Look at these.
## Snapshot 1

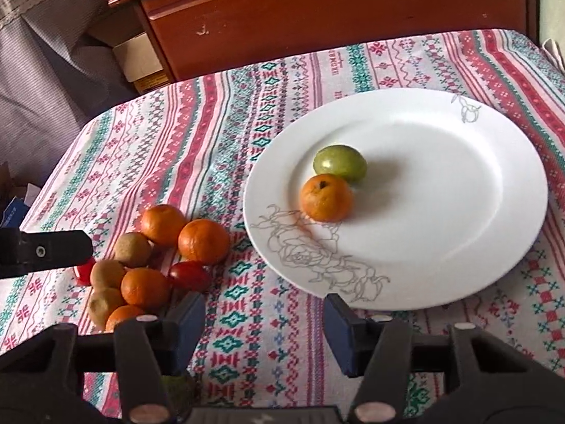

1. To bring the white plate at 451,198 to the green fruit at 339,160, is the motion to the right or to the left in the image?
left
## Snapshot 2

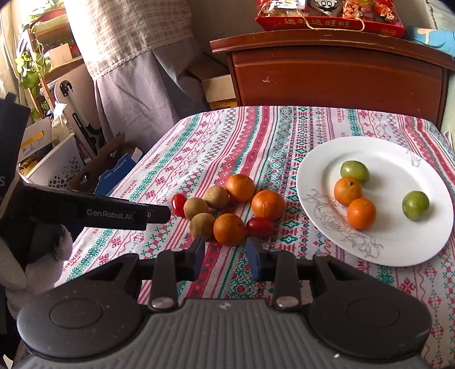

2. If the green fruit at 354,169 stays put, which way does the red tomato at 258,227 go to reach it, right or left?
right
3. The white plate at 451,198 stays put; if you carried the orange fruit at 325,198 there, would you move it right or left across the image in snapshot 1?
right
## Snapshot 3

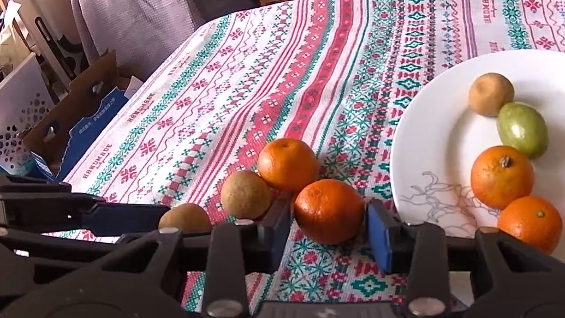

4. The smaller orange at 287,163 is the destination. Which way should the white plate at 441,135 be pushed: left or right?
left
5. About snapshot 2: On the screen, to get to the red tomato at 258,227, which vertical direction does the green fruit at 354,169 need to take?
down
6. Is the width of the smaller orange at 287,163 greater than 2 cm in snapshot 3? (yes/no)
yes
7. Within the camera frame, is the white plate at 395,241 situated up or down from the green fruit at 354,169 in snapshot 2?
down
